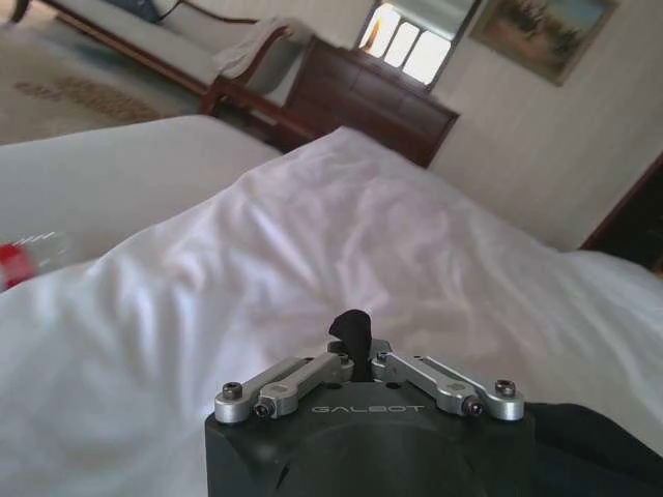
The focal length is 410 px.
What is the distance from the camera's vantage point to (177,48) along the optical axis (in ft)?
9.048

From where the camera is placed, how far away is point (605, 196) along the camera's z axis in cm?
333.0

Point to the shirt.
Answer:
[602, 440]

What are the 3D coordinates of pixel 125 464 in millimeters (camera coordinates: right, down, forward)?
(-120, 121, 234)

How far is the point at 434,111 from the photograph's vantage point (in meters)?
2.872

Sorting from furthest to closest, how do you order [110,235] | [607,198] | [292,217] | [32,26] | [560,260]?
[607,198]
[32,26]
[560,260]
[110,235]
[292,217]

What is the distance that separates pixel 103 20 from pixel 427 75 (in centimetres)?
231.5

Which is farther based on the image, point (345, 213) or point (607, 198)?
point (607, 198)

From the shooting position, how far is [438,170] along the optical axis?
3451mm

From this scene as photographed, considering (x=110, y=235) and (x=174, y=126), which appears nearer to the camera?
(x=110, y=235)

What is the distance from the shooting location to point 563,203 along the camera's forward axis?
3403 mm

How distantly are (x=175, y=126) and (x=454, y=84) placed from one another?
2.591 m

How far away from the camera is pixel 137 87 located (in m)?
2.821

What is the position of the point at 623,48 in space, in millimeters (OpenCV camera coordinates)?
(2090, -1492, 2945)

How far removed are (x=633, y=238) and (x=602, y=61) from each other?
4.574 ft

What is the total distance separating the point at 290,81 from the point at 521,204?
7.043 ft

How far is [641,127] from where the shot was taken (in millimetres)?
3111

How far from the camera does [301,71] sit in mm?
2909
